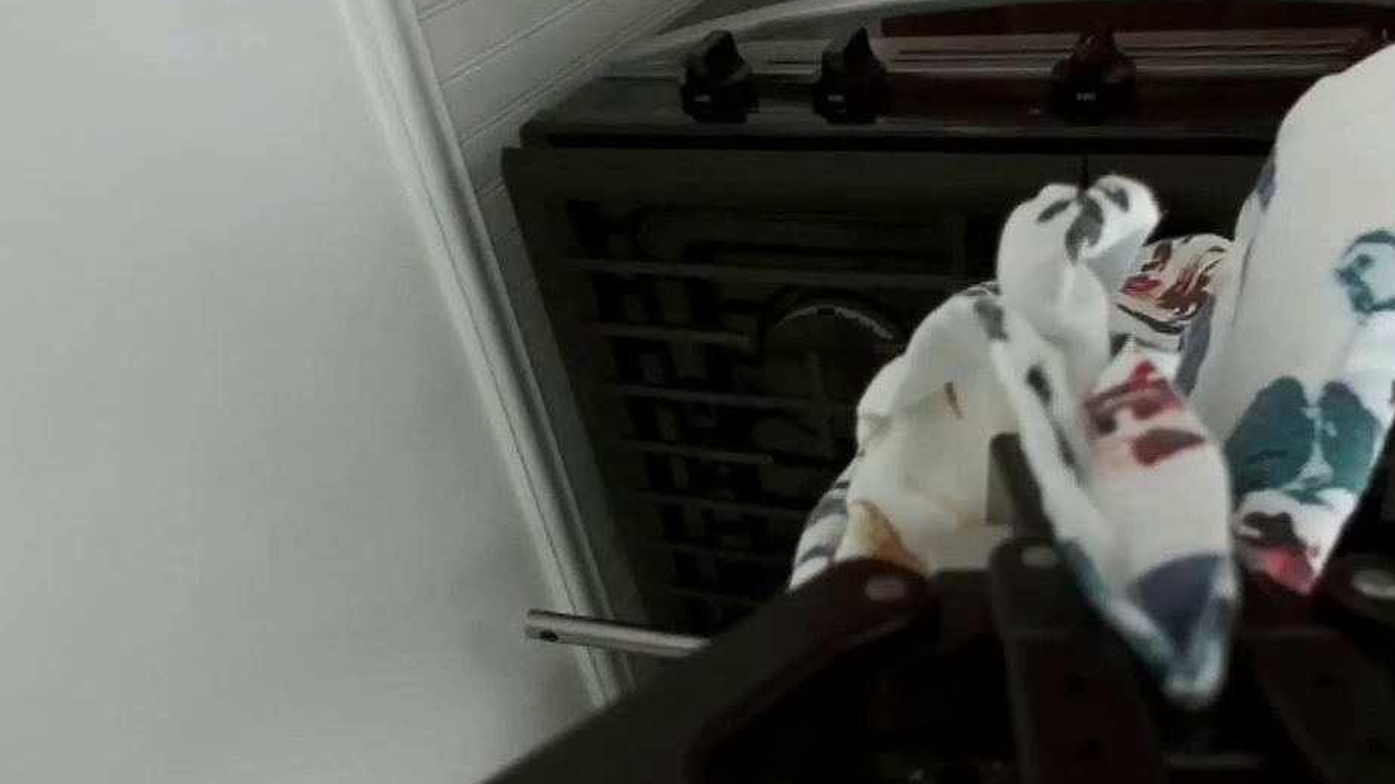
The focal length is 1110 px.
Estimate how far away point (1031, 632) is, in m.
0.108
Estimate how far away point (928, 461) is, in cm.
15.6
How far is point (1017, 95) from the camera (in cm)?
69.4
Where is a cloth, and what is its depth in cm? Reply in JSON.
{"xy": [1286, 373], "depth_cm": 14.2}
